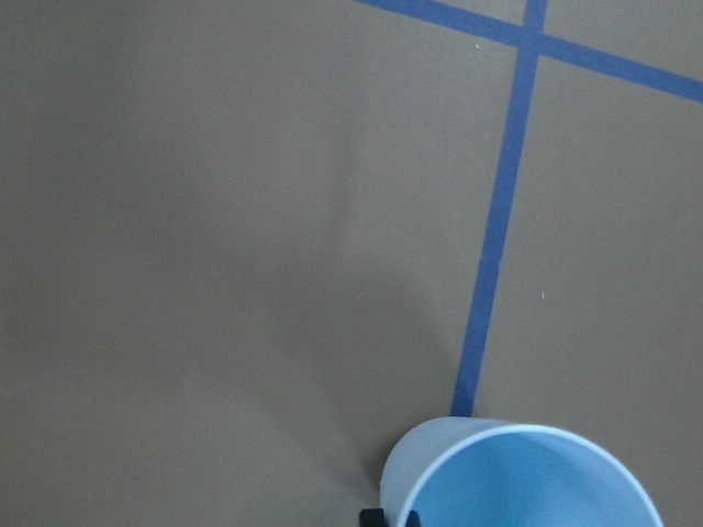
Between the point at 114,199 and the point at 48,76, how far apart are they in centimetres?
5.3

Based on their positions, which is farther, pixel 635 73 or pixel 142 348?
pixel 635 73

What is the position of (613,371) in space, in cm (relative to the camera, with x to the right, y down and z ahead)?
(12.0, 4.9, 23.3)

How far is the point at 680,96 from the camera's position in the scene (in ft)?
0.790

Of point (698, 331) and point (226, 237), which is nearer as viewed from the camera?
point (226, 237)

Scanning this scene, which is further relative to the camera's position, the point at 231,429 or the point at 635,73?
the point at 635,73

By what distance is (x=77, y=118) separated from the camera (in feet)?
0.642

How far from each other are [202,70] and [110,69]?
3.5cm

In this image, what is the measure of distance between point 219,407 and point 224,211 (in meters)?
0.079

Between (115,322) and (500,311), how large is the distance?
0.159m

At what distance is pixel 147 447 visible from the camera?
19.8cm

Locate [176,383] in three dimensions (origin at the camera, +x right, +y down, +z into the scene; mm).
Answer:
(-69, 46, 201)

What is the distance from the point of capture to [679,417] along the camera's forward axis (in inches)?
9.40

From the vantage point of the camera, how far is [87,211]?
19.6 centimetres

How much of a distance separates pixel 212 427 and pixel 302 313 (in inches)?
2.26

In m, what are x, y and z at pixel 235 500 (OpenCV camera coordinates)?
(-0.046, 0.094, 0.204)

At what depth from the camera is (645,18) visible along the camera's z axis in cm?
23.8

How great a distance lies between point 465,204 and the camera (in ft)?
0.728

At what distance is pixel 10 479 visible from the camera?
19.0 centimetres

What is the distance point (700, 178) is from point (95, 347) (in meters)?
0.279

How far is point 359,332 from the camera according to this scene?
0.700 feet
